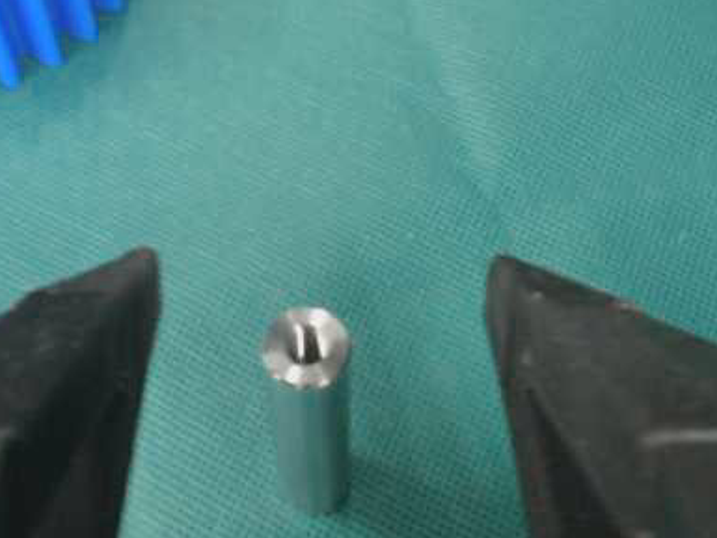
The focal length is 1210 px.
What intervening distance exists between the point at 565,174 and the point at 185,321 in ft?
0.252

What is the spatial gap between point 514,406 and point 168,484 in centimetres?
7.1

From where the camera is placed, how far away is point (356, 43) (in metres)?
0.247

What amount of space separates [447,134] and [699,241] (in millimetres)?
51

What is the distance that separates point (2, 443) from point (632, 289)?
0.144 m

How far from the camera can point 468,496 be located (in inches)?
7.77

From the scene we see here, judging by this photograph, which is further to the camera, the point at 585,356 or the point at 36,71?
the point at 36,71

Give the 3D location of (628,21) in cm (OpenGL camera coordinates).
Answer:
(5.6, 5.1, -25.1)

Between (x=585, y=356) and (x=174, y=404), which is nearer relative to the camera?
(x=585, y=356)

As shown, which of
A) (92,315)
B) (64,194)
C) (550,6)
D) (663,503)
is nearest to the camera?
(663,503)

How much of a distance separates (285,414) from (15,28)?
11.4 cm

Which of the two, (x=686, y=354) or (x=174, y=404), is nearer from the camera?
(x=686, y=354)

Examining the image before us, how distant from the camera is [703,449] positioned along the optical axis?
9.5 centimetres

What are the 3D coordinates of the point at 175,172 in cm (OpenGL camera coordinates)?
(-3.5, 1.9, -23.0)

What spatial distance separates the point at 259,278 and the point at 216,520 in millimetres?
45

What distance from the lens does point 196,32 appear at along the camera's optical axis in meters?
0.249

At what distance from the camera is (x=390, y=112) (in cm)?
23.8

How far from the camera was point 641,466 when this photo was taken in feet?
0.347

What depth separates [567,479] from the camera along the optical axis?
0.418 ft

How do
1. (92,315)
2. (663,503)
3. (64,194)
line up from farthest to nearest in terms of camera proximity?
1. (64,194)
2. (92,315)
3. (663,503)

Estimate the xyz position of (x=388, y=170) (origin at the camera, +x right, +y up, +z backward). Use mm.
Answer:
(6, 19, -231)

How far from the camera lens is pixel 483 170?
231 millimetres

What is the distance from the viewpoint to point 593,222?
0.225m
